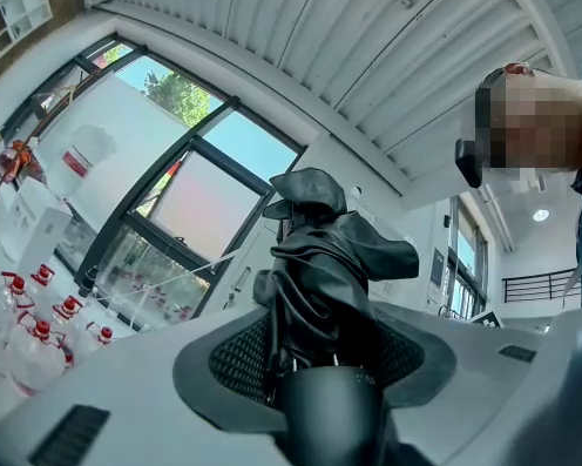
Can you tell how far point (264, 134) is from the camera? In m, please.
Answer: 1.913 m
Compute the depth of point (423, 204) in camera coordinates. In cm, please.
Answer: 180.7 cm
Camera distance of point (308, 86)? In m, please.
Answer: 1.606 m
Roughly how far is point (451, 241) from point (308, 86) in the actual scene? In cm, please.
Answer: 392.0 cm
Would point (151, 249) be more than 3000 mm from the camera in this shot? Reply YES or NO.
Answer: NO
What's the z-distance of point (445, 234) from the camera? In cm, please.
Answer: 231.6 cm
